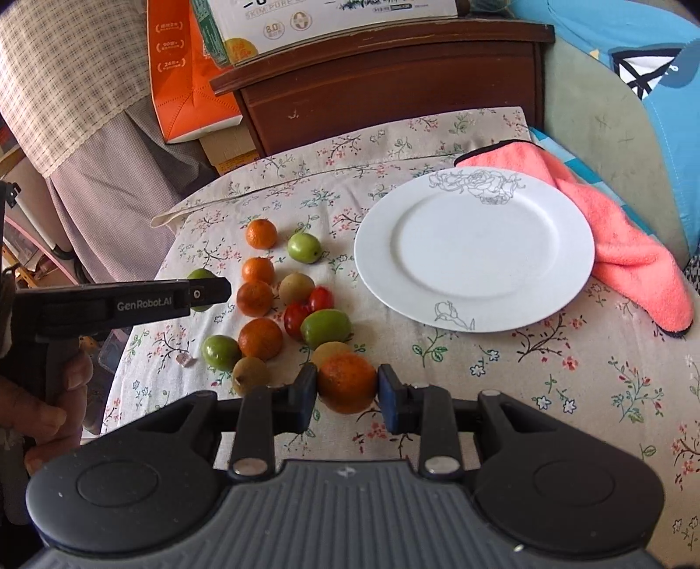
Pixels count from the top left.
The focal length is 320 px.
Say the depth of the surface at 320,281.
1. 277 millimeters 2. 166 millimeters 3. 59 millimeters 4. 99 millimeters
1
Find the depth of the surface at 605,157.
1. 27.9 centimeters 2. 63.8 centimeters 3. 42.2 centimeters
1
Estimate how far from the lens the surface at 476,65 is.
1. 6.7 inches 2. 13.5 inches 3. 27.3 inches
2
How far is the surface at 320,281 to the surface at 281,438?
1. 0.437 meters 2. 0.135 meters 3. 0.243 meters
2
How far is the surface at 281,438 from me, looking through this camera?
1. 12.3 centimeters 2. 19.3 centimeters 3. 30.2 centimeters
2
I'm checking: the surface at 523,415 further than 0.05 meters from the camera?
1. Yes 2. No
1
